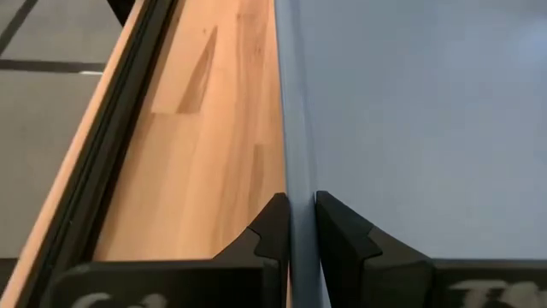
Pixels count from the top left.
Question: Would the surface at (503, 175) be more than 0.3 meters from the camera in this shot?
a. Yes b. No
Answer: b.

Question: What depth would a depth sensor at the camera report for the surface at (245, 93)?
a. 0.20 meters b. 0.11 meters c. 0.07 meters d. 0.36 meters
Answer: a.

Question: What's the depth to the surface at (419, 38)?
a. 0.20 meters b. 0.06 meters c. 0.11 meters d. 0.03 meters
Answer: a.

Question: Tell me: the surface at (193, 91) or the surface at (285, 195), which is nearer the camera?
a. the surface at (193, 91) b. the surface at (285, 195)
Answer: b.

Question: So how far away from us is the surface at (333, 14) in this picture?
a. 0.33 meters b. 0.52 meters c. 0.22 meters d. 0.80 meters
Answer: c.

